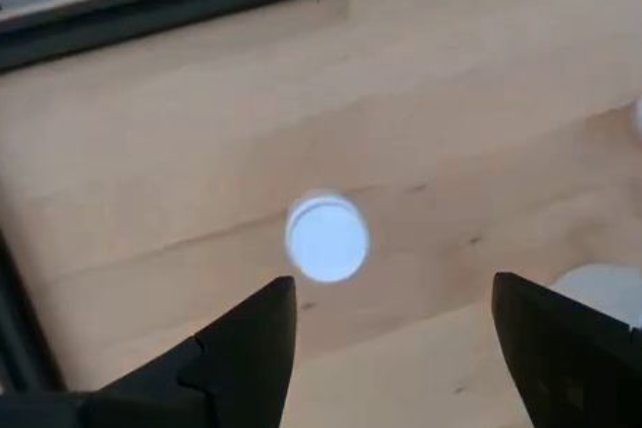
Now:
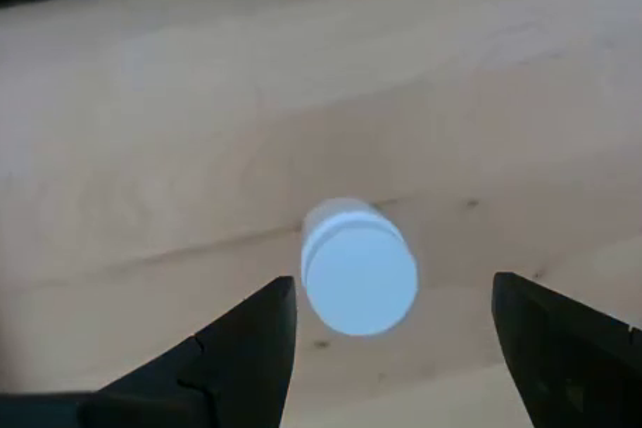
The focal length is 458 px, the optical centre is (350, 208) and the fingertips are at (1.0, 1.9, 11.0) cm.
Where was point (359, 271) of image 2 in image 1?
[325, 236]
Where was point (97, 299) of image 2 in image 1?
[133, 280]
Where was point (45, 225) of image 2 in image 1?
[90, 226]
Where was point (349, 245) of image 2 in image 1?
[317, 220]
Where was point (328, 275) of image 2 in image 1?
[305, 240]
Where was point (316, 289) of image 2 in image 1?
[297, 250]
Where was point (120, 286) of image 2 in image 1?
[149, 269]
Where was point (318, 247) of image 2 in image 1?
[295, 223]
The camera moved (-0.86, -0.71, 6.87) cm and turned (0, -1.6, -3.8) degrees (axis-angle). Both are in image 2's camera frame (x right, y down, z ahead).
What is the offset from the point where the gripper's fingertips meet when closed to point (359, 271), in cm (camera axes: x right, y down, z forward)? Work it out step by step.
In image 1: (325, 236)
Lens distortion: small
Without the rotation = (325, 236) rotated by (0, 1.6, 3.8) degrees = (336, 235)
Disparity in y = 235 − 271 = -36 px
Pixels from centre = 235 − 208 = 27 px
Depth = (focal length × move down − pixels from centre × move ahead) ÷ disparity = (458 × (-0.71) − 27 × 6.87) ÷ (-36) = (-325.18 − 185.49) ÷ (-36) = -510.67 ÷ (-36) = 14.2 cm
Right of the camera = (x − centre x) × depth ÷ focal length = (359 − 350) × 14.2 ÷ 458 = 0.3 cm
Down from the camera = (y − centre y) × depth ÷ focal length = (271 − 208) × 14.2 ÷ 458 = 2.0 cm
Offset = (right, down, depth) − fingertips = (0.3, 2.0, 14.2) − (1.0, 1.9, 11.0) = (-0.7, 0.1, 3.2) cm
Between the fingers? no
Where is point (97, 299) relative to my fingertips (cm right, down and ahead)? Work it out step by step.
In image 1: (133, 280)
Lens distortion: small
Without the rotation = (133, 280) rotated by (0, 1.6, 3.8) degrees = (144, 265)
Disparity in x = 144 − 97 = 47 px
Pixels from centre = 144 − 350 = -206 px
Depth = (focal length × move right − pixels from centre × move ahead) ÷ disparity = (458 × (-0.86) − (-206) × 6.87) ÷ 47 = (-393.88 − (-1415.22)) ÷ 47 = 1021.34 ÷ 47 = 21.7 cm
Right of the camera = (x − centre x) × depth ÷ focal length = (97 − 350) × 21.7 ÷ 458 = -12.0 cm
Down from the camera = (y − centre y) × depth ÷ focal length = (299 − 208) × 21.7 ÷ 458 = 4.3 cm
Offset = (right, down, depth) − fingertips = (-12.0, 4.3, 21.7) − (1.0, 1.9, 11.0) = (-13.0, 2.4, 10.7) cm
Between the fingers? no
